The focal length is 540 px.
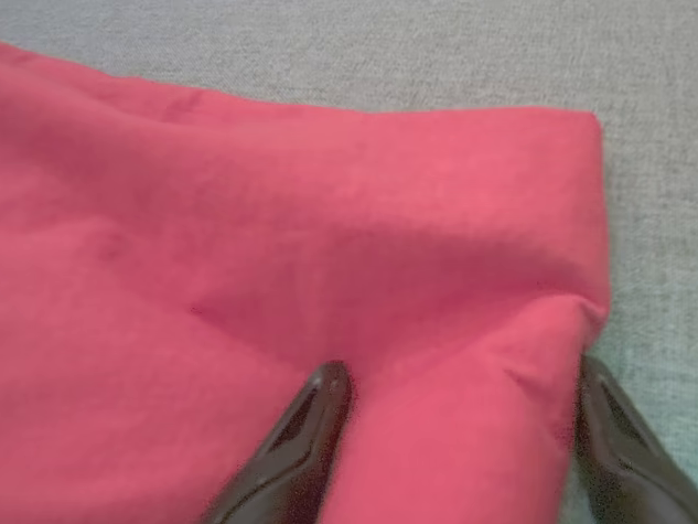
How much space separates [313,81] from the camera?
0.601 feet

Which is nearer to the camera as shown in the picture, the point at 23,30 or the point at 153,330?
the point at 153,330

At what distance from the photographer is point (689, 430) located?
0.271 feet

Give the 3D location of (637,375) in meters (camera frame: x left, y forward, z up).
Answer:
(-0.053, 0.091, -0.020)

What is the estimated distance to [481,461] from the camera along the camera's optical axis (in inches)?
2.81

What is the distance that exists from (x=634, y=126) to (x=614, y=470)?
99 millimetres

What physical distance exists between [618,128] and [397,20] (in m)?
0.10

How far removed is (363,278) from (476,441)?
41 mm

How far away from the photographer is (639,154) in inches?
5.06

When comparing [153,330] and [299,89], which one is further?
[299,89]

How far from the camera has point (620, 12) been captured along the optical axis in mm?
182

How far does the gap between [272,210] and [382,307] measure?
0.089 ft

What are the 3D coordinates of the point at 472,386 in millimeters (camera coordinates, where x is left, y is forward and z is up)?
(-20, 84, -20)

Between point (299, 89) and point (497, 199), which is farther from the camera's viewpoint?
point (299, 89)

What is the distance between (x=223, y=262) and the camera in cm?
11.2

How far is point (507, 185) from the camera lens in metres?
0.11

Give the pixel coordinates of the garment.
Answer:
(73, 279)

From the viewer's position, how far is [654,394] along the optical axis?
0.09 m
